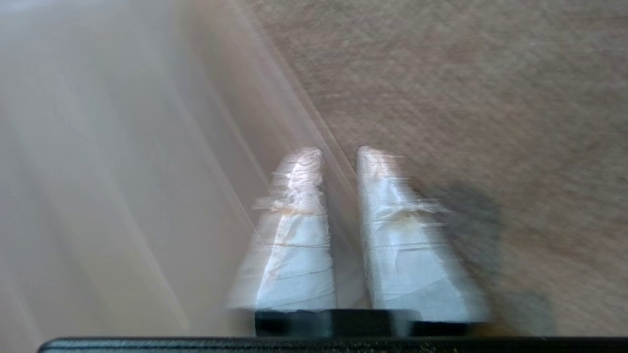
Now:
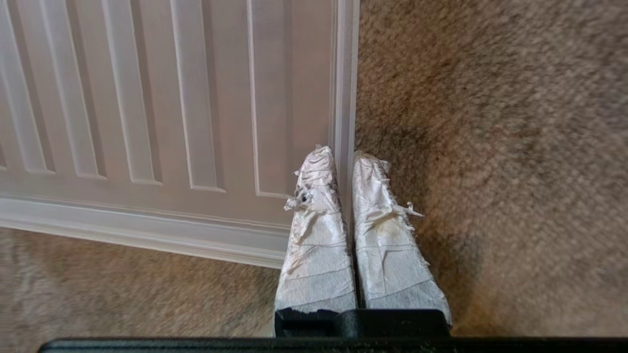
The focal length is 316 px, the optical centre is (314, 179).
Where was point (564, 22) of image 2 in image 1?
out of view
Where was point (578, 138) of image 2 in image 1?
out of view
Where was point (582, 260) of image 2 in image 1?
out of view
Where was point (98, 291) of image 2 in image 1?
out of view
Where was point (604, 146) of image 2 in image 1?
out of view
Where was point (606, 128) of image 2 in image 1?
out of view
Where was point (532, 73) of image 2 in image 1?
out of view
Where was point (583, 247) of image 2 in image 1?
out of view
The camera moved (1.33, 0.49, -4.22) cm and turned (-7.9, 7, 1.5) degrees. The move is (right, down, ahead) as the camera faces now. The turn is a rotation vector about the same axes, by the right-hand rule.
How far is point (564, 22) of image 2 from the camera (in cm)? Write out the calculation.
Same point in image 1: out of view, so can't triangulate
Estimated depth ≈ 12.1 cm
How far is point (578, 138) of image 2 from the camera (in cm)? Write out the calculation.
Same point in image 1: out of view, so can't triangulate
Estimated depth ≈ 13.0 cm
